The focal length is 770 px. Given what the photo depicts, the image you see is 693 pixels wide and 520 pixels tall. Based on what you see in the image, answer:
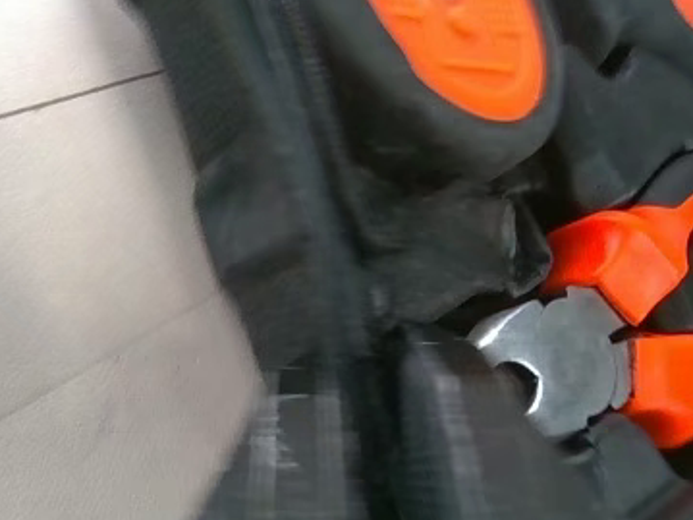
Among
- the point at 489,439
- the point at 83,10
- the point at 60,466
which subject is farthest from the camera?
the point at 83,10

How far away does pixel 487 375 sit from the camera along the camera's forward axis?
0.083 metres

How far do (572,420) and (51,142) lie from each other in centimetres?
8.5

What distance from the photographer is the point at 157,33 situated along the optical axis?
10.3 centimetres

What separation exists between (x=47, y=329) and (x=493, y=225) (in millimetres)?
65

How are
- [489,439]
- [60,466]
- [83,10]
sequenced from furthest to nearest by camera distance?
1. [83,10]
2. [60,466]
3. [489,439]

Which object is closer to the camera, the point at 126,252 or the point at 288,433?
the point at 288,433

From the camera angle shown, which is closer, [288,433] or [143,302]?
[288,433]

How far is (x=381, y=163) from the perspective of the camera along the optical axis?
10.4 cm

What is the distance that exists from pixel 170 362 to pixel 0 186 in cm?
3.4

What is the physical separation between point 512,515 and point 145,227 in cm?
7.2

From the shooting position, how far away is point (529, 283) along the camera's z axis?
0.386 feet

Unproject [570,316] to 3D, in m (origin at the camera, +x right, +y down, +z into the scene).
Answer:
(0.034, 0.009, 0.117)

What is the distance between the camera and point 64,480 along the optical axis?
9.4 centimetres

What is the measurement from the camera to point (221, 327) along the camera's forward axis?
0.378ft

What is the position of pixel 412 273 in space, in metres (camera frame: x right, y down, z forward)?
(0.009, 0.002, 0.101)

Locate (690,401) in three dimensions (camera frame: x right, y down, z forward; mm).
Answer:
(52, 22, 117)

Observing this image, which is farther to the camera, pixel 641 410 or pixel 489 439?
pixel 641 410

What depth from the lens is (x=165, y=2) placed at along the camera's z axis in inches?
3.96

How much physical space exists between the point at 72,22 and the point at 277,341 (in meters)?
0.061

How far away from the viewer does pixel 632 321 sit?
0.395 feet

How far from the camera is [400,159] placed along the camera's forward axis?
10.4 centimetres

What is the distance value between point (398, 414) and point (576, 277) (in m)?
0.047
